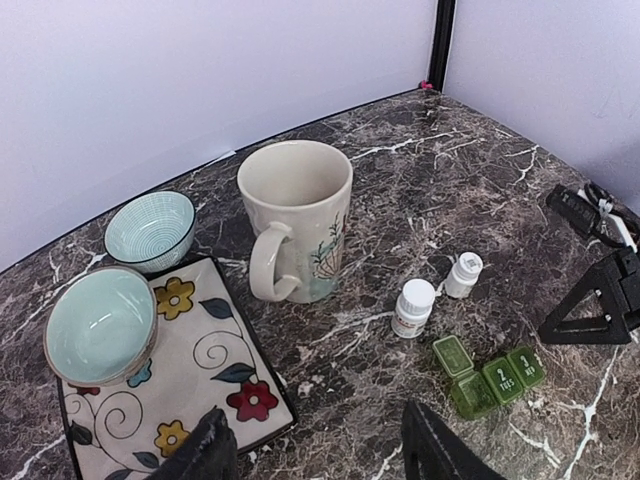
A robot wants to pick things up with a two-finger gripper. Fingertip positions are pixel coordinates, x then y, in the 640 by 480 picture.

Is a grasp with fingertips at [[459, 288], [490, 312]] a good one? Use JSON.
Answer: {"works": false, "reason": "finger_hits_object"}

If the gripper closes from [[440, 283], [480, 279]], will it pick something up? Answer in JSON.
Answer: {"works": true}

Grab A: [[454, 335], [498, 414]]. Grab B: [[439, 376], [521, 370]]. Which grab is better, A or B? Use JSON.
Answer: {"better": "A", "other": "finger_hits_object"}

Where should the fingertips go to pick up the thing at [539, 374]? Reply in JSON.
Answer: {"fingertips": [[475, 358], [523, 409]]}

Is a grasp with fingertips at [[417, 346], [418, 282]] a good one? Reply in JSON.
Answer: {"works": true}

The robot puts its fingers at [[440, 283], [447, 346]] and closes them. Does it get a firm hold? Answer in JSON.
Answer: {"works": false, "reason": "slips"}

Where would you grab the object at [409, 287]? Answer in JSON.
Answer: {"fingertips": [[384, 302], [438, 322]]}

